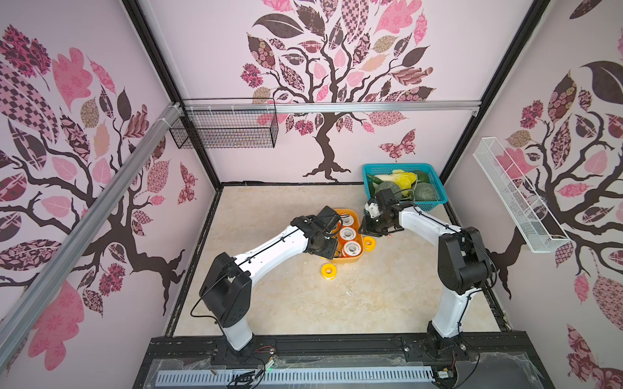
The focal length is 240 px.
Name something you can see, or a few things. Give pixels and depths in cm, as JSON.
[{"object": "black base rail", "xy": [458, 359], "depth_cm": 73.1}, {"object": "teal plastic basket", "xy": [375, 170], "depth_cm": 119.3}, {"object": "white slotted cable duct", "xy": [366, 374], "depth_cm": 71.8}]
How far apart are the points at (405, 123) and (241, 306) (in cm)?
95.4
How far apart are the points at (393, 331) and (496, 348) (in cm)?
32.7
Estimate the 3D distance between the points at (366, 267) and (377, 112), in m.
0.65
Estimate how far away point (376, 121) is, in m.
1.03
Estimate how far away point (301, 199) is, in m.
1.18
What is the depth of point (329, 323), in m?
0.81
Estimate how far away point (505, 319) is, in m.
0.85
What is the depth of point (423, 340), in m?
0.76
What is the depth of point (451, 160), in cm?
114.1
